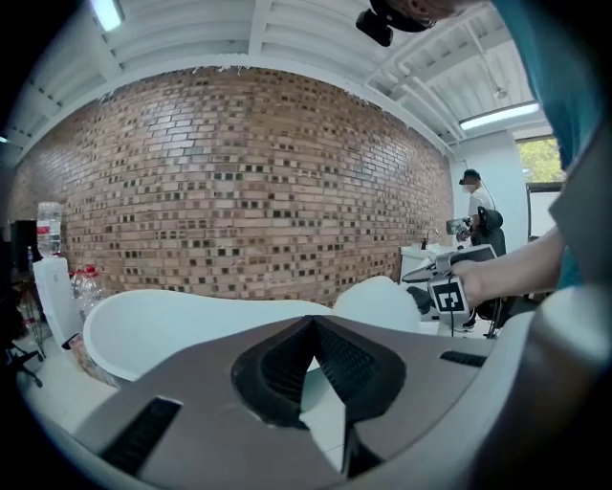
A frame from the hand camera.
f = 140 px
What depth does the camera see the surface at (185, 266) at? Answer in inches. Answer in JSON.

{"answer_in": 30.2}

Identify whichever of the surface at (360, 157) and the surface at (443, 262) lies farther from the camera. Answer in JSON.

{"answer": "surface at (360, 157)"}

What's the distance to the surface at (205, 203) from the camera position? Answer in inches. Answer in JSON.

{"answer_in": 30.9}

Which is the closer of the two, the surface at (260, 136) or the surface at (351, 247)? Answer in JSON.

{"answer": "surface at (260, 136)"}

what depth is the surface at (327, 131) at
Answer in inches. Answer in JSON.

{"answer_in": 40.5}

